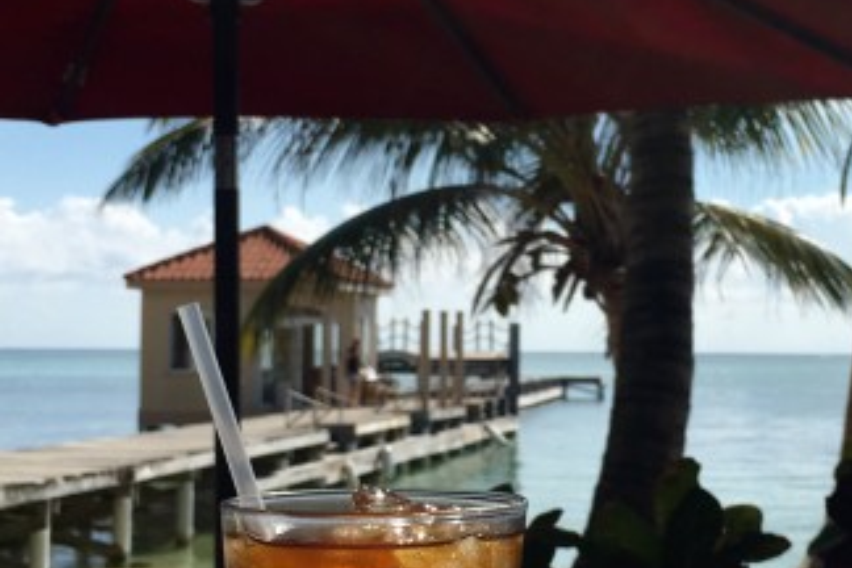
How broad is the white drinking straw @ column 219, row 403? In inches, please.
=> Approx. 0.2 in.
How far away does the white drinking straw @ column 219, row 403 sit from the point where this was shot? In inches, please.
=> Approx. 25.2 in.
